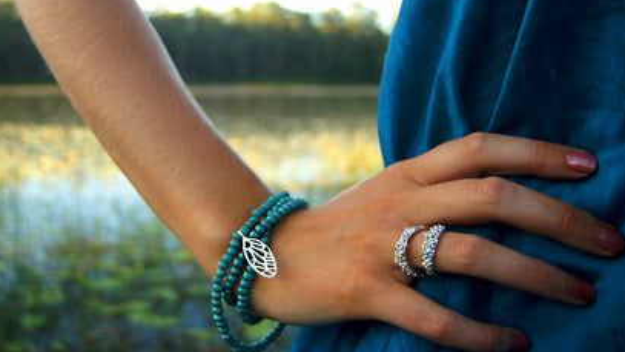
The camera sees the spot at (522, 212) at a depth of three hundred fifty-five millimetres.
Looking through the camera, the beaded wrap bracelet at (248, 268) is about four hundred twenty-six millimetres away.
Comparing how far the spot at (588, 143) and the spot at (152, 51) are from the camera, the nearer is the spot at (588, 143).
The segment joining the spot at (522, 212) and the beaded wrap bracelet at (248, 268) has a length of one hundred twenty-nine millimetres.
